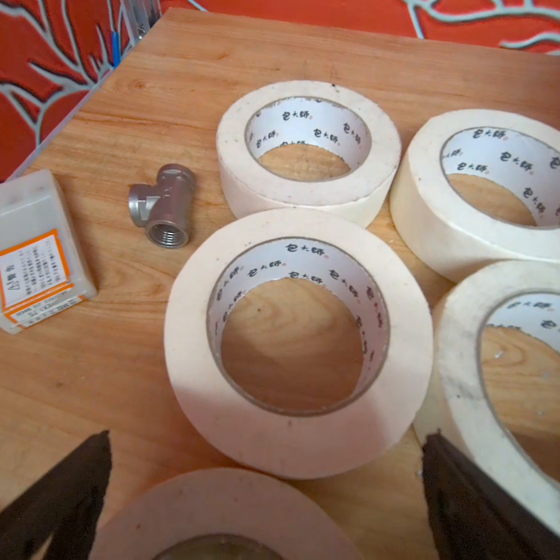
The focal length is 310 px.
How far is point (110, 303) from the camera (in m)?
0.182
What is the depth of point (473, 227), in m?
0.164
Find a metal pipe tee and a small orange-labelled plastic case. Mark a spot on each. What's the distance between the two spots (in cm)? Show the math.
Metal pipe tee: pixel (163, 203), depth ≈ 19.0 cm
Small orange-labelled plastic case: pixel (32, 253), depth ≈ 17.8 cm
Difference across the image ≈ 7.6 cm
Depth difference = 19.0 - 17.8 = 1.2 cm
Distance = sqrt(difference across the image^2 + depth difference^2) = sqrt(7.6^2 + 1.2^2) = 7.7 cm
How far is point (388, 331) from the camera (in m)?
0.136
